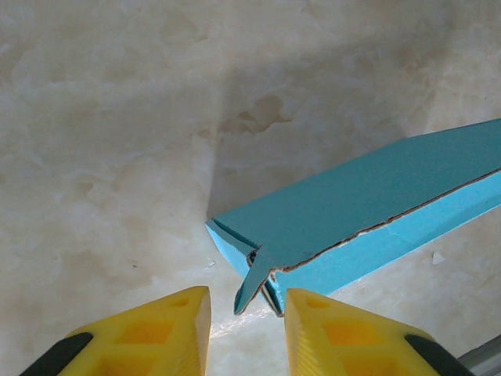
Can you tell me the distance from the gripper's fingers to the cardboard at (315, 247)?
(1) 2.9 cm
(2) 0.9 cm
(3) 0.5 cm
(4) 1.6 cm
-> (1)
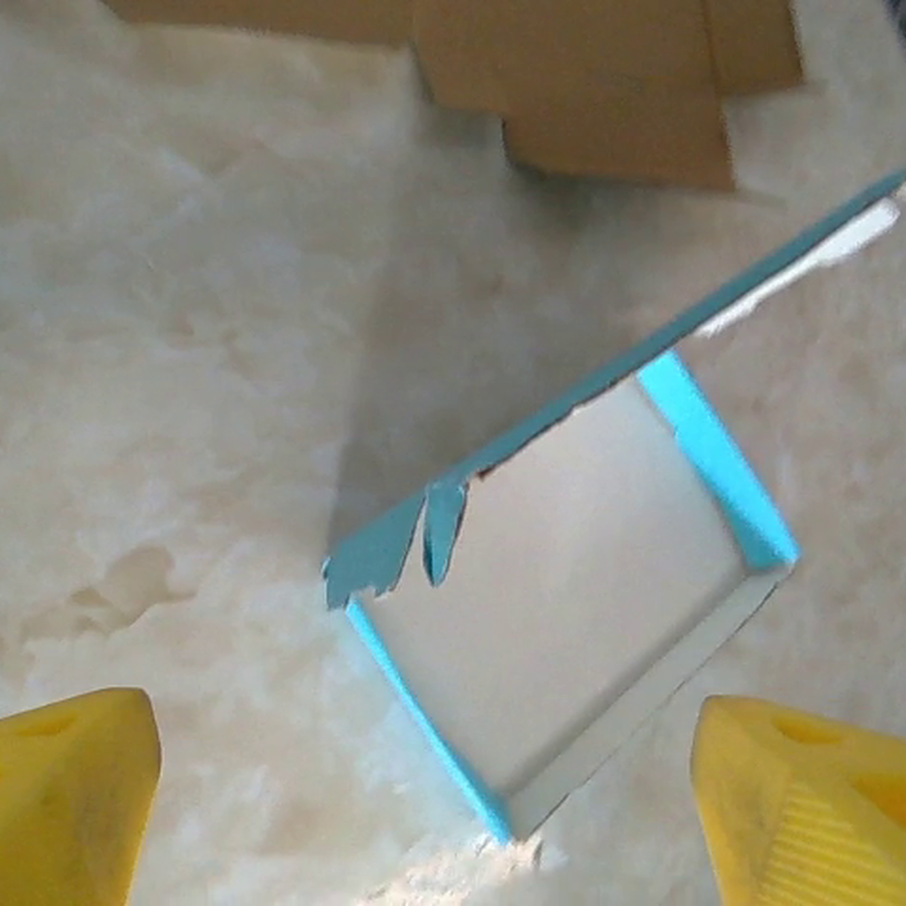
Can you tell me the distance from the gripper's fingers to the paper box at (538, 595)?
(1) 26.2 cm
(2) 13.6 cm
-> (1)
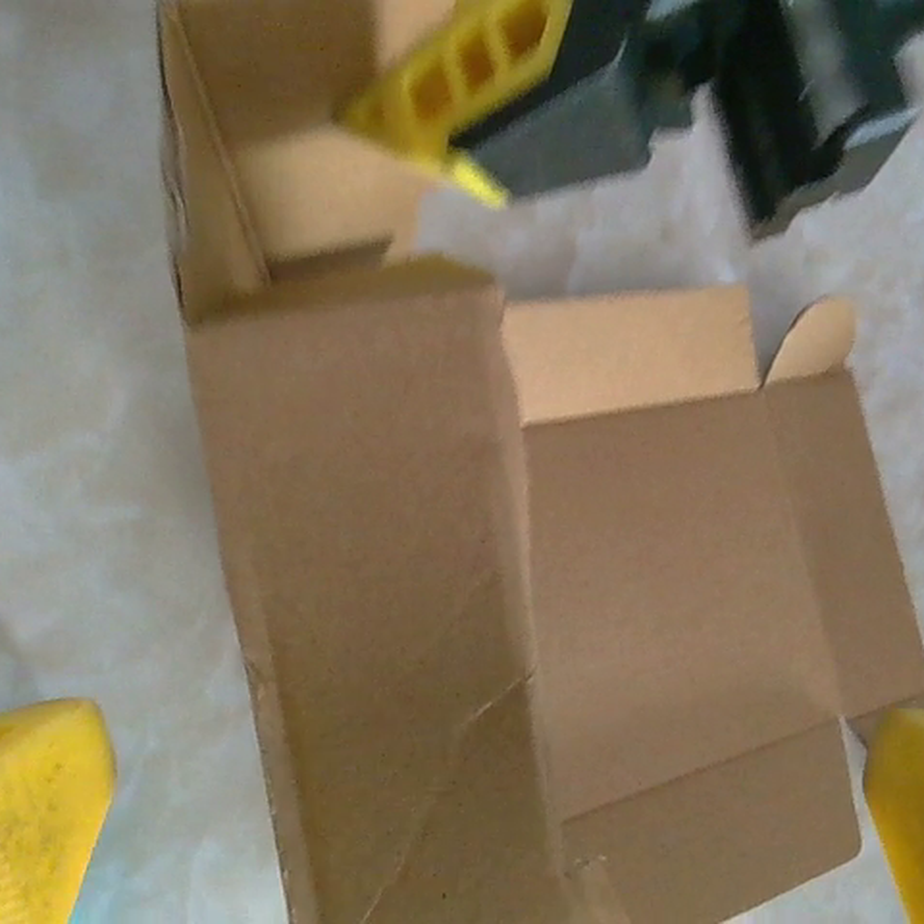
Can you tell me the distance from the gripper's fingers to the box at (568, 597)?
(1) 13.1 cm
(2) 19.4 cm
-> (2)
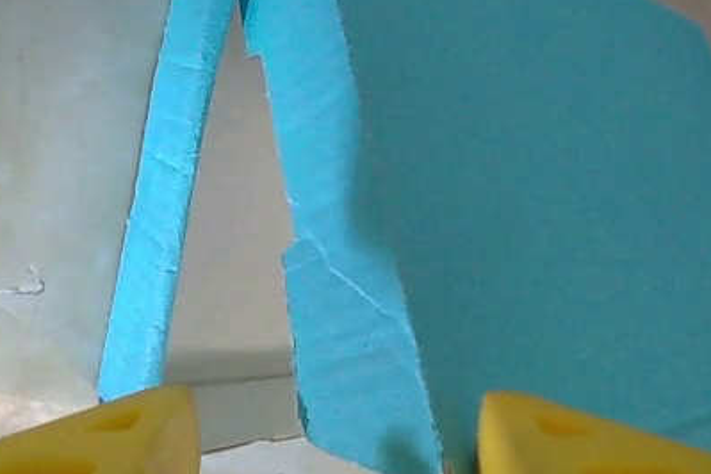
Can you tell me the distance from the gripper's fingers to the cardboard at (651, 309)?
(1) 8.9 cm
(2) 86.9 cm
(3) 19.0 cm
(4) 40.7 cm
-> (1)
